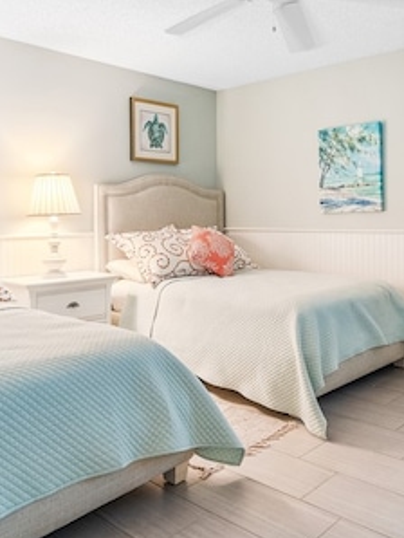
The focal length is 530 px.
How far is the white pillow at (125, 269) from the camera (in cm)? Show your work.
Edge pixels: (105, 269), (144, 278)
Physical size ≈ 28.9 cm
Size in the image = √((144 - 105)² + (278 - 269)²) = 40 px
Distance = focal length · physical size / size in the image = 530 · 28.9 / 40 = 382.9 cm
